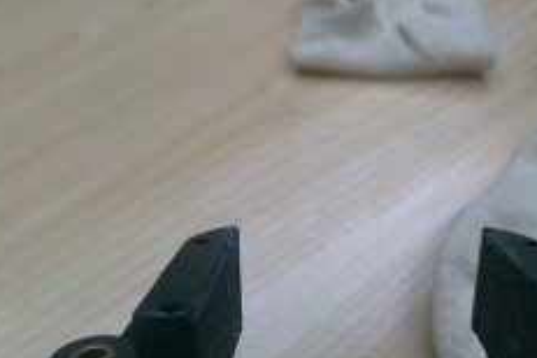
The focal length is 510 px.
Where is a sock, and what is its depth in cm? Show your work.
Position in the image: (398, 24)
Endpoints: (303, 17), (482, 17)
Span in pixels = 482 - 303 = 179 px
Actual span ~ 7.9 cm
Depth = focal length * actual span / span in pixels = 510 * 7.9 / 179 = 22.5 cm
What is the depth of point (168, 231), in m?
0.179
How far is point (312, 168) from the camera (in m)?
0.194
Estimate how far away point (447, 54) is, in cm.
20.7
